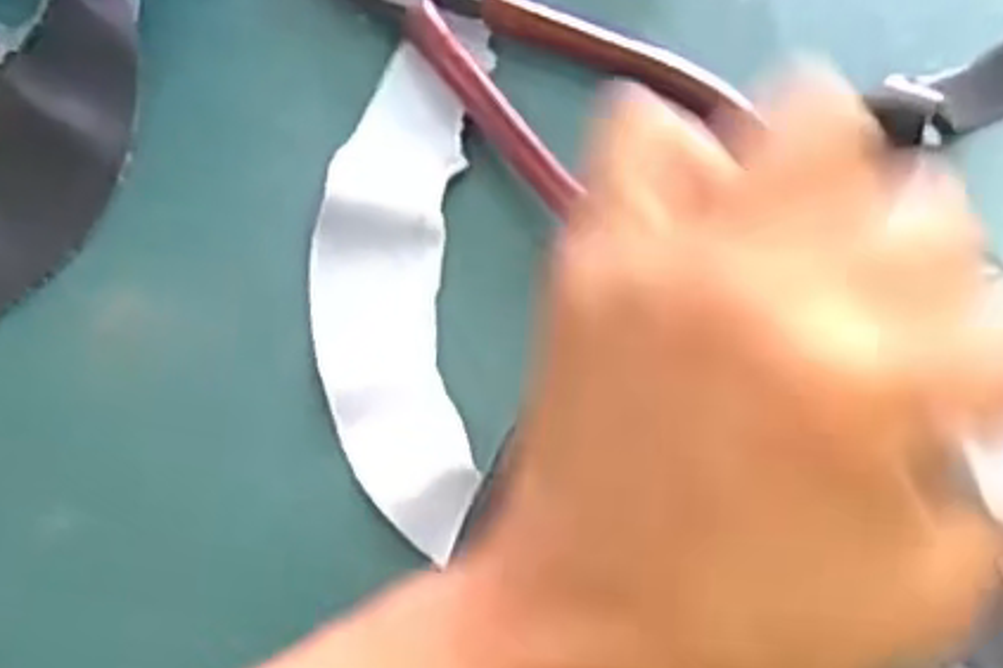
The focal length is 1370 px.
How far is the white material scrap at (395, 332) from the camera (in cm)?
34.4
